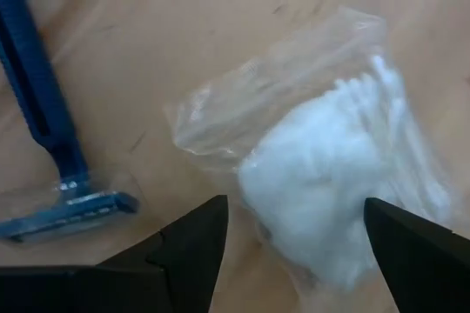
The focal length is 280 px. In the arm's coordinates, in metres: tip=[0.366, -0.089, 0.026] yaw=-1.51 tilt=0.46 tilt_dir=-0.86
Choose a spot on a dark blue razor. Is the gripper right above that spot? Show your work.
Dark blue razor: pixel (83, 205)
Spot straight below the gripper: (295, 207)
Offset right in the picture ~ -0.073 m
Offset up in the picture ~ 0.006 m
Picture right, in the arm's axes = (cos(yaw), sin(yaw)) = (cos(-1.51), sin(-1.51)) = (0.061, -0.998)
Picture up, in the arm's axes = (-sin(yaw), cos(yaw)) = (0.998, 0.061)
Move = offset right * picture right + offset up * picture up = -0.073 * (0.061, -0.998) + 0.006 * (0.998, 0.061) = (0.002, 0.073) m
Goal = tip + move = (0.366, -0.089) + (0.002, 0.073) = (0.368, -0.016) m
Length of the move = sqrt(0.002**2 + 0.073**2) = 0.073 m
Lined up (within 0.02 m)? 0.073 >= 0.02, so no
